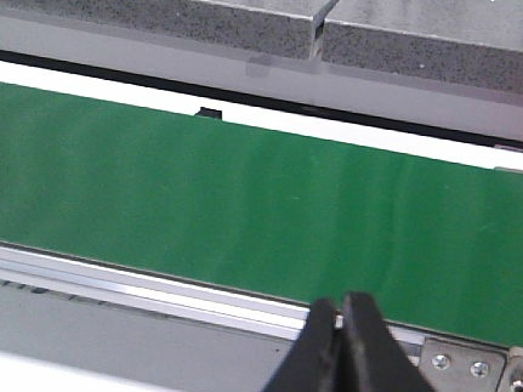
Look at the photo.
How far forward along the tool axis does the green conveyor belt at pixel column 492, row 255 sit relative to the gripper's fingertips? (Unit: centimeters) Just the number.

17

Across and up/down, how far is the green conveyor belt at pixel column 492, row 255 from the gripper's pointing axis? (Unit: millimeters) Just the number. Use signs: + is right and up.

(73, -68)

